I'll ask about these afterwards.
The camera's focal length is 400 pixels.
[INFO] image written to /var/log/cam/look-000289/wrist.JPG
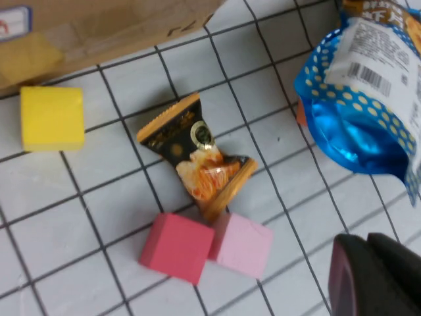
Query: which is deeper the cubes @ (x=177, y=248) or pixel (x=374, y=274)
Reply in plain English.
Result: Looking at the cubes @ (x=177, y=248) and pixel (x=374, y=274), the one further back is the cubes @ (x=177, y=248).
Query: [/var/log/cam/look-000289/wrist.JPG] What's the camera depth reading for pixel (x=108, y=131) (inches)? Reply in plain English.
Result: The camera is separated from pixel (x=108, y=131) by 11.6 in.
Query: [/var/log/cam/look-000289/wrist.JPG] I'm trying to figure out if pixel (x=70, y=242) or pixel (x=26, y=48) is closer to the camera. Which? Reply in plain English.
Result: Out of pixel (x=70, y=242) and pixel (x=26, y=48), closest to the camera is pixel (x=26, y=48).
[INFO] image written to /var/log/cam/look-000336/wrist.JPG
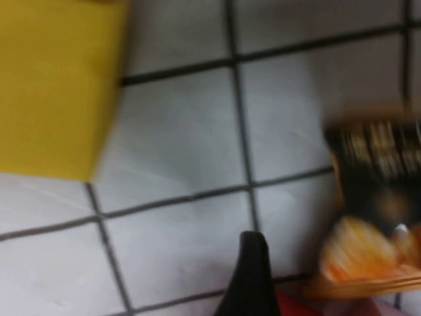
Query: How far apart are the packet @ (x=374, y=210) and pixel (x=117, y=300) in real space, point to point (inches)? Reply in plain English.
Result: Measured in 3D, the distance from the packet @ (x=374, y=210) to pixel (x=117, y=300) is 3.7 in.
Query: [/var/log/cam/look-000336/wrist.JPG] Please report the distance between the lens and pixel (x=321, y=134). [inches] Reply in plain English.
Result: From where the picture was taken, pixel (x=321, y=134) is about 4.9 in away.
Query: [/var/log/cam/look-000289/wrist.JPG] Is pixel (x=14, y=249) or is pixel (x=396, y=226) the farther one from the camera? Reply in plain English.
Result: Between pixel (x=14, y=249) and pixel (x=396, y=226), the greater distance from the camera belongs to pixel (x=396, y=226).
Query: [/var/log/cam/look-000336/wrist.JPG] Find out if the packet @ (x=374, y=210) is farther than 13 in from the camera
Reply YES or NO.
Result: NO
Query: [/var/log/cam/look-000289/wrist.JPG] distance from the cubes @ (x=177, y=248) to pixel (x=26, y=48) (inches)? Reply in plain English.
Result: The distance from the cubes @ (x=177, y=248) to pixel (x=26, y=48) is 5.8 in.
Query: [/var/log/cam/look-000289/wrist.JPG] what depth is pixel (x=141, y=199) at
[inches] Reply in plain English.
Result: Pixel (x=141, y=199) lies at roughly 11.5 in from the camera.
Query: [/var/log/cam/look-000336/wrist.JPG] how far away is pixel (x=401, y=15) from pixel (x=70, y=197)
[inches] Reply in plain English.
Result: Pixel (x=70, y=197) and pixel (x=401, y=15) are 4.4 in apart.
